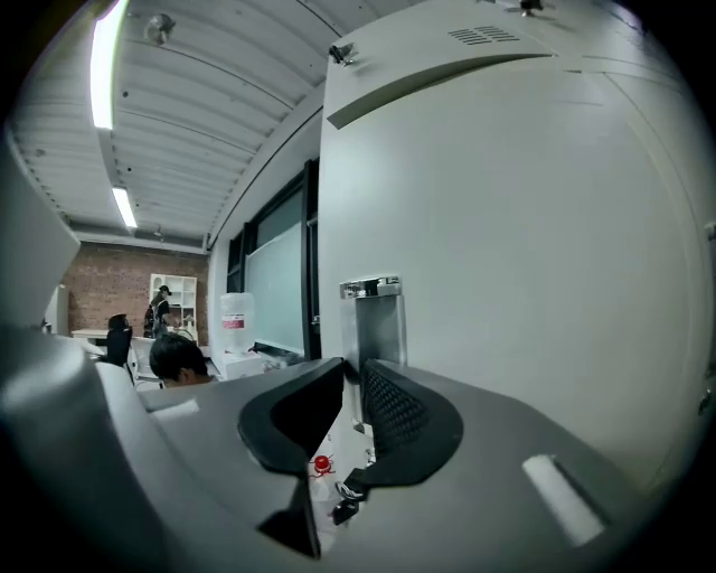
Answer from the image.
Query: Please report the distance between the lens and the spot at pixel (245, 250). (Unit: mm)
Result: The camera is 2361 millimetres from the spot at pixel (245, 250).
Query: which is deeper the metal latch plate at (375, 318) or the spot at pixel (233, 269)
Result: the spot at pixel (233, 269)
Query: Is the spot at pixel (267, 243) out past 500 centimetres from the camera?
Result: no
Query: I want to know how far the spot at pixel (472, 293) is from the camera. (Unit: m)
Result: Around 0.078 metres.
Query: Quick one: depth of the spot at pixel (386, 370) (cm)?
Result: The camera is 9.3 centimetres from the spot at pixel (386, 370).
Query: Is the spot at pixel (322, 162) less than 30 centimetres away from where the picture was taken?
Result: yes
